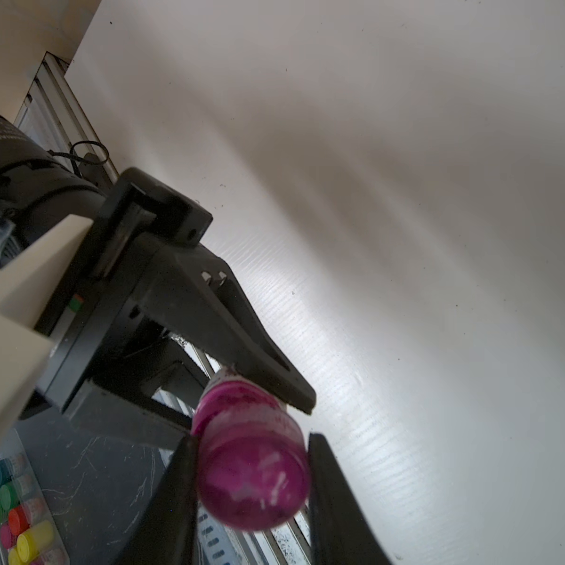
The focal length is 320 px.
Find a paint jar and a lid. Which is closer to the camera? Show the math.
Paint jar: at (254, 464), depth ≈ 8.4 cm
Lid: at (19, 524), depth ≈ 43.7 cm
Compare the depths: 8.4 < 43.7
Closer to the camera: paint jar
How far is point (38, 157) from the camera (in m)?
0.156
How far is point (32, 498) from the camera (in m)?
0.454
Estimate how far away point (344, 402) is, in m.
0.257
